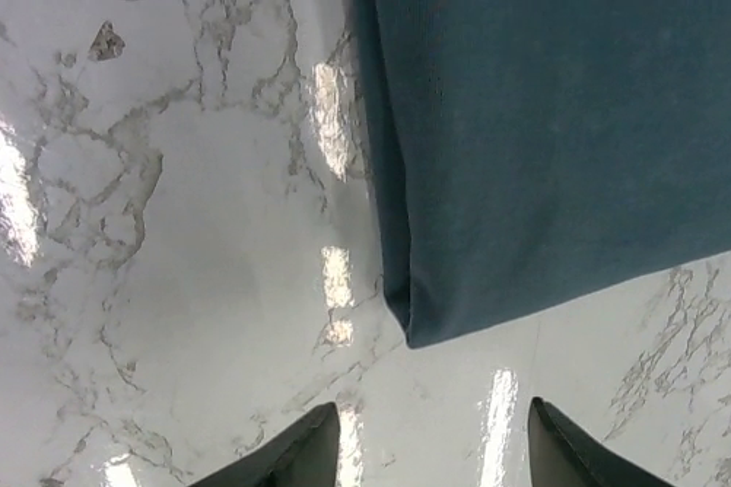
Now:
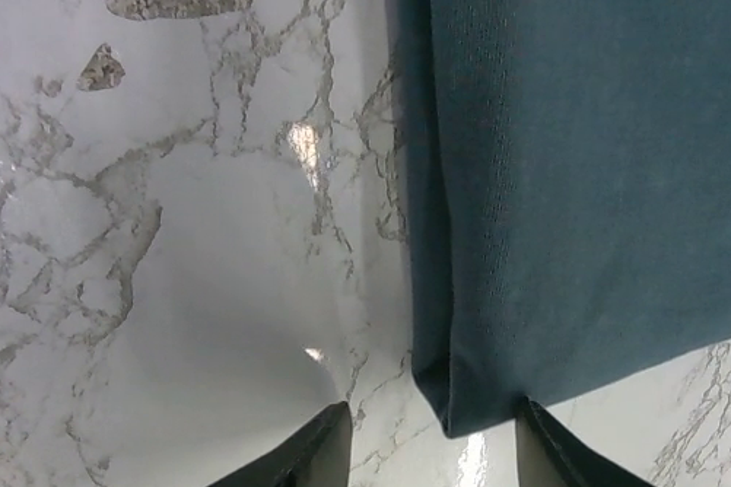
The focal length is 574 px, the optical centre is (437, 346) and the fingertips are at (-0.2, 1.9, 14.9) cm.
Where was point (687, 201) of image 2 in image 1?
[622, 142]
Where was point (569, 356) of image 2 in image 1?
[513, 280]
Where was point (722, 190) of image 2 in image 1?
[656, 131]
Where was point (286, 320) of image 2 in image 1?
[272, 247]
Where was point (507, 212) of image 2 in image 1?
[444, 155]
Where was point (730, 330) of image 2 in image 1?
[671, 259]
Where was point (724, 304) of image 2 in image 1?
[664, 234]
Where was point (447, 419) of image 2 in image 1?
[409, 332]
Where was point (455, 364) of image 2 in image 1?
[414, 286]
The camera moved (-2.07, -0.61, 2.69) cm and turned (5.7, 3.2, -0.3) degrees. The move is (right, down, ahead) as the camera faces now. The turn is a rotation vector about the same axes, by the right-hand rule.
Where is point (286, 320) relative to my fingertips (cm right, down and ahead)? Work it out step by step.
In image 1: (272, 247)
Lens distortion: small
Corrected for the turn = (272, 247) rotated by (-5.7, -3.2, 0.3) degrees = (239, 303)
Shift in x = 239 − 286 = -47 px
Pixels from centre = 239 − 437 = -198 px
Depth = (focal length × move right − pixels from centre × move ahead) ÷ shift = (574 × (-2.07) − (-198) × 2.69) ÷ (-47) = (-1188.18 − (-532.62)) ÷ (-47) = -655.56 ÷ (-47) = 13.9 cm
Right of the camera = (x − centre x) × depth ÷ focal length = (286 − 437) × 13.9 ÷ 574 = -3.7 cm
Down from the camera = (y − centre y) × depth ÷ focal length = (320 − 346) × 13.9 ÷ 574 = -0.6 cm
Offset = (right, down, depth) − fingertips = (-3.7, -0.6, 13.9) − (-0.2, 1.9, 14.9) = (-3.5, -2.5, -1.0) cm
Between the fingers? no
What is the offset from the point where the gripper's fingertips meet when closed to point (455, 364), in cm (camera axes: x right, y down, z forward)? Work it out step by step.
In image 1: (414, 286)
Lens distortion: small
Corrected for the turn = (414, 286) rotated by (-5.7, -3.2, 0.3) degrees = (382, 343)
Shift in x = 382 − 455 = -73 px
Pixels from centre = 382 − 437 = -55 px
Depth = (focal length × move right − pixels from centre × move ahead) ÷ shift = (574 × (-2.07) − (-55) × 2.69) ÷ (-73) = (-1188.18 − (-147.95)) ÷ (-73) = -1040.23 ÷ (-73) = 14.2 cm
Right of the camera = (x − centre x) × depth ÷ focal length = (455 − 437) × 14.2 ÷ 574 = 0.4 cm
Down from the camera = (y − centre y) × depth ÷ focal length = (364 − 346) × 14.2 ÷ 574 = 0.4 cm
Offset = (right, down, depth) − fingertips = (0.4, 0.4, 14.2) − (-0.2, 1.9, 14.9) = (0.6, -1.5, -0.7) cm
Between the fingers? maybe
